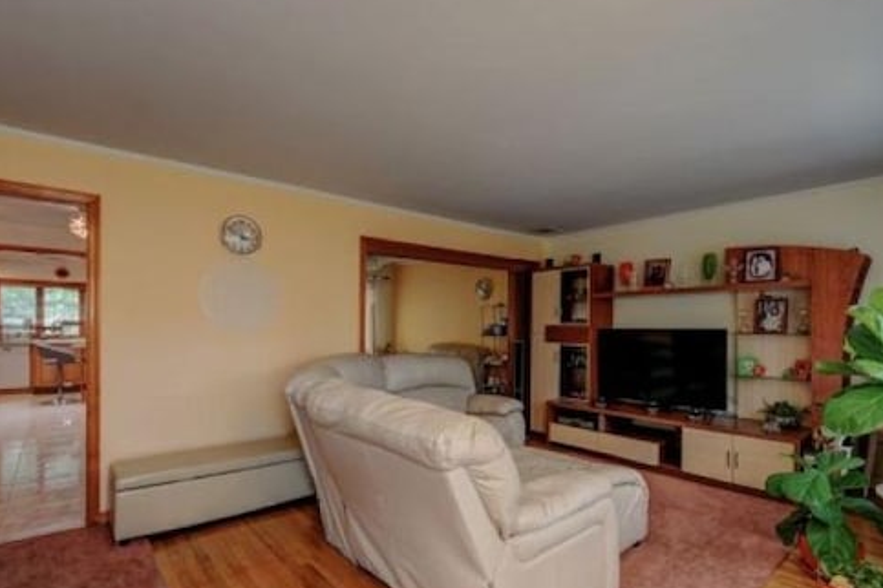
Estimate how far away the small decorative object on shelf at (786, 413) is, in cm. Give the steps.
Endpoints: (761, 413), (806, 413)
Actual span ≈ 35.2 cm
Span in pixels = 806 - 761 = 45 px
Focal length ≈ 490 px
Distance from the camera = focal length × actual span / span in pixels = 490 × 35.2 / 45 = 383.3 cm
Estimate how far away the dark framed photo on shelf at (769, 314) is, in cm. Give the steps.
Endpoints: (771, 294), (771, 333)
Actual span ≈ 31.8 cm
Span in pixels = 333 - 294 = 39 px
Distance from the camera = focal length × actual span / span in pixels = 490 × 31.8 / 39 = 399.5 cm
